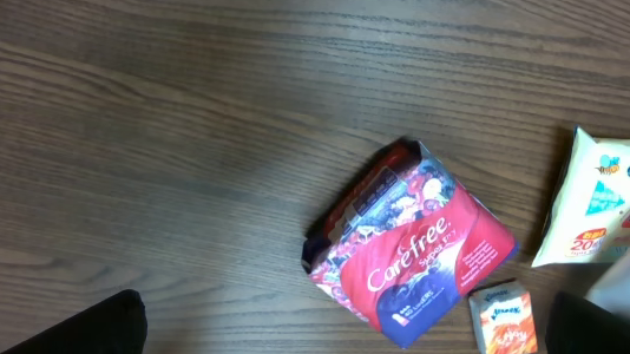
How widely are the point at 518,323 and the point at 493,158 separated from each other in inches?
6.36

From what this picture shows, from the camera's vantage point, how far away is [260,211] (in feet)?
1.063

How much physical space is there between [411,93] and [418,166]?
0.232 feet

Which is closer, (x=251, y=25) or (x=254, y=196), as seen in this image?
(x=251, y=25)

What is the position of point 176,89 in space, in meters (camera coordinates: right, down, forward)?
(-0.101, -0.064, 0.287)

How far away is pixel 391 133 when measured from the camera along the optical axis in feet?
1.008

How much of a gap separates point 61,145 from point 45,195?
0.146 ft

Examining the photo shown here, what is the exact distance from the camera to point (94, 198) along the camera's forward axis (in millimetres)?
312

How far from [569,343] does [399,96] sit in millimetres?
242

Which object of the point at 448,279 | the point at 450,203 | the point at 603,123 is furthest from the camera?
the point at 603,123

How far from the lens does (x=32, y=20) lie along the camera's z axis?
26.7 centimetres

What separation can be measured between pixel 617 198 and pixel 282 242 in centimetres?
28.3

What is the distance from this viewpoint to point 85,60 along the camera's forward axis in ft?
0.909

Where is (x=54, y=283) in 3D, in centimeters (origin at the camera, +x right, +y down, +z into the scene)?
(-21.9, 9.0, 33.5)

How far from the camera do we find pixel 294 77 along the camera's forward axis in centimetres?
28.9

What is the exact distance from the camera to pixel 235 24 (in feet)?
0.898

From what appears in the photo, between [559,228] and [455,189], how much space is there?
0.122m

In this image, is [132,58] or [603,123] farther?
[603,123]

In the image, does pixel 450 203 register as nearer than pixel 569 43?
Yes

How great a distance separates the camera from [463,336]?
0.386 metres

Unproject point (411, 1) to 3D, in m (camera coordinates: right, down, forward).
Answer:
(0.070, -0.128, 0.275)

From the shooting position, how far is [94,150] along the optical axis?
0.980 ft

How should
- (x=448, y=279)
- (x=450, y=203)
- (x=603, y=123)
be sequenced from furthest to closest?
(x=603, y=123) → (x=448, y=279) → (x=450, y=203)
